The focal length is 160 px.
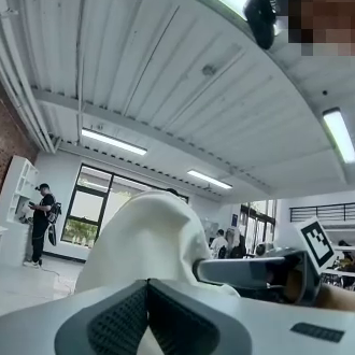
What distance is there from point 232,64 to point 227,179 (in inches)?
113.30

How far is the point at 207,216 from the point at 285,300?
502.3 centimetres

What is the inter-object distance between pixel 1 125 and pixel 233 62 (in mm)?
2944

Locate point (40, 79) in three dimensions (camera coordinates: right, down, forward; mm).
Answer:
(-1825, -1498, 1666)

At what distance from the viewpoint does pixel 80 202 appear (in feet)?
11.54

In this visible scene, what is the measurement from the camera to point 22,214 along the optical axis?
7.067 ft

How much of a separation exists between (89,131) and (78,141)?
140.4 cm

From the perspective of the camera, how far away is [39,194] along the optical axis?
106.41 inches

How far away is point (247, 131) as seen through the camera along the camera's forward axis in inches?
97.25

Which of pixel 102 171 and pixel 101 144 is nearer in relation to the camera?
pixel 101 144

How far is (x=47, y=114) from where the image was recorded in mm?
2419

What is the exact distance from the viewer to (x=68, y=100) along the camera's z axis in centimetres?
201.6

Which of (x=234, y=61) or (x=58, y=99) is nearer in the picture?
(x=234, y=61)

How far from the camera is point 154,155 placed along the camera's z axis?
12.108ft

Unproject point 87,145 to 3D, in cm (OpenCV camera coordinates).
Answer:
(-211.6, -82.5, 354.6)

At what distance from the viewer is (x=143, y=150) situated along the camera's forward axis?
109.91 inches

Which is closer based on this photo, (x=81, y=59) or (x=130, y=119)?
(x=81, y=59)

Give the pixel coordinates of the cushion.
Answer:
(142, 239)
